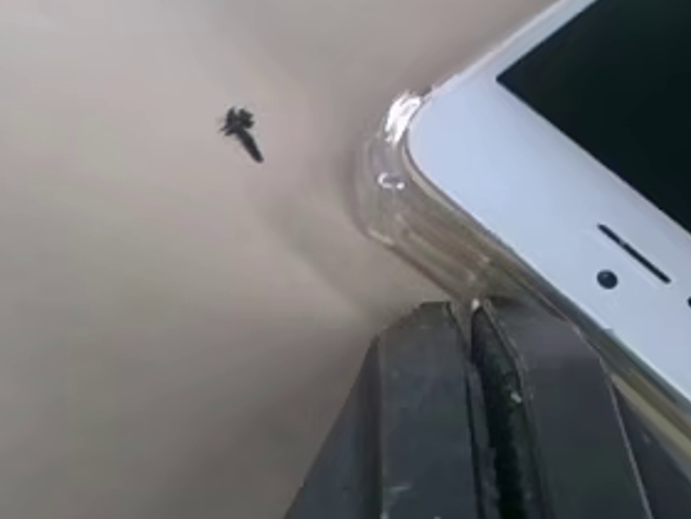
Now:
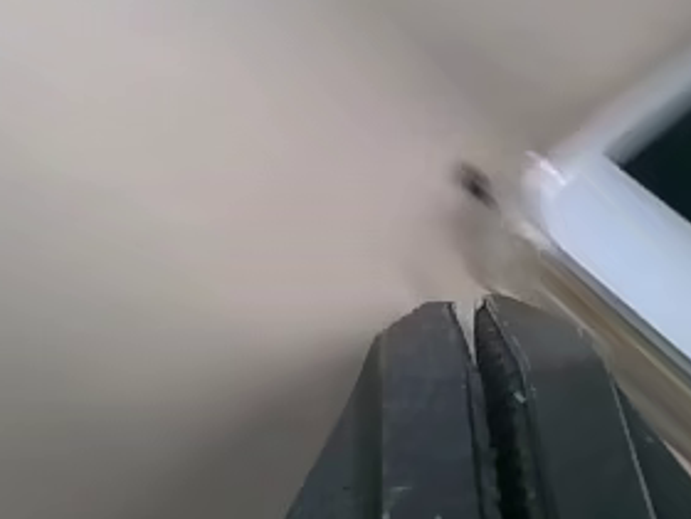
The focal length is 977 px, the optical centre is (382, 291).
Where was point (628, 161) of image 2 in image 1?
moved
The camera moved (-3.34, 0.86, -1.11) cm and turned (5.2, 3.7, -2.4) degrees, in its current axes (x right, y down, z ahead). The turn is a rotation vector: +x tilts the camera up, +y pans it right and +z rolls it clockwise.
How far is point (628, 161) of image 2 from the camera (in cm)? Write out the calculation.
Match in image 1: it moved, so can't triangulate
Estimated depth ≈ 11.8 cm
